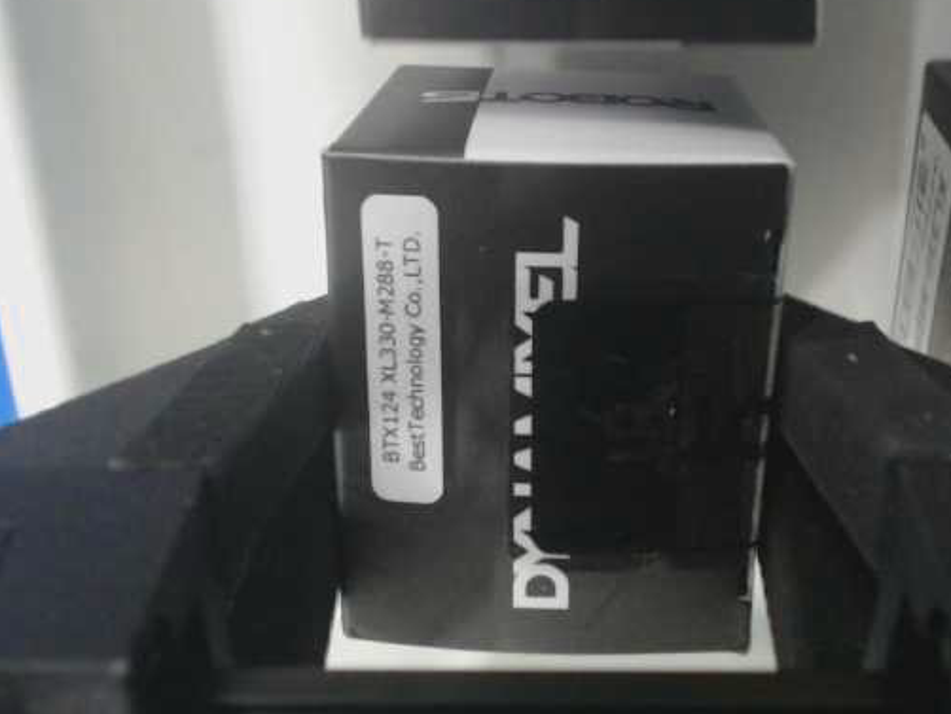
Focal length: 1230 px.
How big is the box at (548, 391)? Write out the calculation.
Actual size ≈ 6.7 cm
Edge pixels: (538, 652), (561, 75)
Apparent size = √((561 - 538)² + (652 - 75)²) = 577 px
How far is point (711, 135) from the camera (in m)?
0.124
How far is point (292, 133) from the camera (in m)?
0.194
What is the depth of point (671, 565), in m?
0.133
